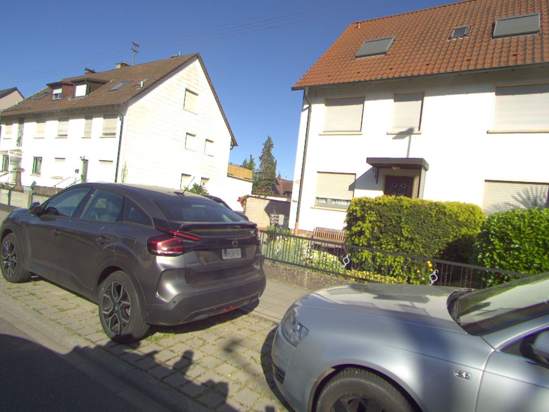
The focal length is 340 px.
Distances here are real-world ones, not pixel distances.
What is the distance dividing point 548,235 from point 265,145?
44.4 m

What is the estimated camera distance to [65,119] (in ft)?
78.4

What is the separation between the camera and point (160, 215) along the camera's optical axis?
3384 mm

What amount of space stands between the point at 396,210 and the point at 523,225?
2121mm

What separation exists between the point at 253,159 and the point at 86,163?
31967 mm

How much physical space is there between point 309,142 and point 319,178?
143cm

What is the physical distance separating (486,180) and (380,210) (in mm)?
5300

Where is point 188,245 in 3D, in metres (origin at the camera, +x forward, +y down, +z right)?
(3.21, 0.36, -0.81)

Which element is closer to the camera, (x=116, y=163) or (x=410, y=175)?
(x=410, y=175)

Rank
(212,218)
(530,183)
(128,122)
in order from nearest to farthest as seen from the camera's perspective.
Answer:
(212,218) → (530,183) → (128,122)

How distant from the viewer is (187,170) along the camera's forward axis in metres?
23.6

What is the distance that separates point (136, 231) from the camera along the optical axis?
11.0 feet

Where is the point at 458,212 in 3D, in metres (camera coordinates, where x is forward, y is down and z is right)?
(6.43, 0.12, 3.56)

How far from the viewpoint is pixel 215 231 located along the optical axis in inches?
140

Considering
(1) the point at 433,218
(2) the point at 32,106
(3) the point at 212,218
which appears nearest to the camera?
(3) the point at 212,218

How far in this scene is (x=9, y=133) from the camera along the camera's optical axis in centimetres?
2887

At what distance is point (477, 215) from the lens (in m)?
6.67

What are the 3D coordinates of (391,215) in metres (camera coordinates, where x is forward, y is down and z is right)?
(6.53, 0.18, 2.28)

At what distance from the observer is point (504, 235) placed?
16.4 feet

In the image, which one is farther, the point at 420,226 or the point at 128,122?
the point at 128,122

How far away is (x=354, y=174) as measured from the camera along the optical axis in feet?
39.8

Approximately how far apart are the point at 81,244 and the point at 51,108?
26.0 meters

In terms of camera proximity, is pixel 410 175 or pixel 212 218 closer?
pixel 212 218
